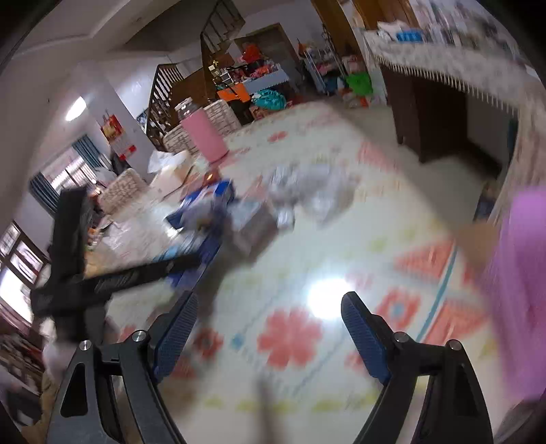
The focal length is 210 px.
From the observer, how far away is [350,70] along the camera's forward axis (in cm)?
234.4

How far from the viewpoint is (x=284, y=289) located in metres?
0.182

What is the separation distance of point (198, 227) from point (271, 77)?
2.891m

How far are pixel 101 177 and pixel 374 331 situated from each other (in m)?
3.638

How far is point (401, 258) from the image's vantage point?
14.8cm

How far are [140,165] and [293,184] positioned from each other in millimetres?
3083

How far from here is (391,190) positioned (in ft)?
0.648

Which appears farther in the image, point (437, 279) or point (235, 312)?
point (235, 312)

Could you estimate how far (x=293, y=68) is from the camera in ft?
11.466

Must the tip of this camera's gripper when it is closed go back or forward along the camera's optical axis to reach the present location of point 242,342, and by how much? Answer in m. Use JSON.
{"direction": "forward", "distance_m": 0.034}

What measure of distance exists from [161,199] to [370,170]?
1.739 ft

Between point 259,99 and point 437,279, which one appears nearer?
point 437,279

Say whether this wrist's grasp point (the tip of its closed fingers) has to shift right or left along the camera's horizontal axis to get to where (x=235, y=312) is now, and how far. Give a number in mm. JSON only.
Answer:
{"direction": "left", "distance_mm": 33}

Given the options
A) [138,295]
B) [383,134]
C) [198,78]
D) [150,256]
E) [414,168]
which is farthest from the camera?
[198,78]

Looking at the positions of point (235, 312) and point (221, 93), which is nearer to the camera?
point (235, 312)

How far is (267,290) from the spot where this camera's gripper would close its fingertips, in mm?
62

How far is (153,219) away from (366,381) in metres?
0.519

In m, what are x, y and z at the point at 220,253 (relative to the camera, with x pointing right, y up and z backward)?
(-0.061, -0.022, -0.255)

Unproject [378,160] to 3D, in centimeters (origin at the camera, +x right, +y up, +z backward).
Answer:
(14.5, 10.1, -23.9)

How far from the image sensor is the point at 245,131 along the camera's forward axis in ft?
1.944

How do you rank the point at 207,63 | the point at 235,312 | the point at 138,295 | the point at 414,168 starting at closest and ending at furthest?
the point at 235,312 < the point at 138,295 < the point at 414,168 < the point at 207,63

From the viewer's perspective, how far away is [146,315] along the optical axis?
242 millimetres

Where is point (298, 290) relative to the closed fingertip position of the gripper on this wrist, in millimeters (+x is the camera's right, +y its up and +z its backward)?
(24, -10, -46)

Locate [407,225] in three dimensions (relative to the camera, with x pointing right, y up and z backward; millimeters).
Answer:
(127, 9, -163)

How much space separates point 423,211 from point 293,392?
194 mm

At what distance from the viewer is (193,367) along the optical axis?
0.163 meters

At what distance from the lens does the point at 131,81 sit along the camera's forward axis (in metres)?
3.199
